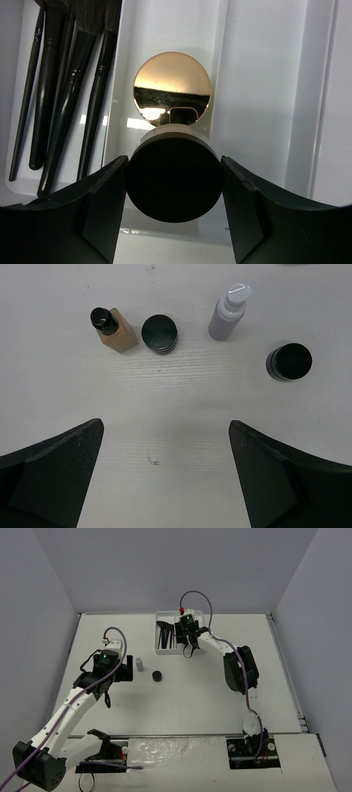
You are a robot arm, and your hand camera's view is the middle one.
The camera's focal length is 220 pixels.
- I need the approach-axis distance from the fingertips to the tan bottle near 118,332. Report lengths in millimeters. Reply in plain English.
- Something like 123 millimetres.
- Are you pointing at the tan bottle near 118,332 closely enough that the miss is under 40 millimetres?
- Nope
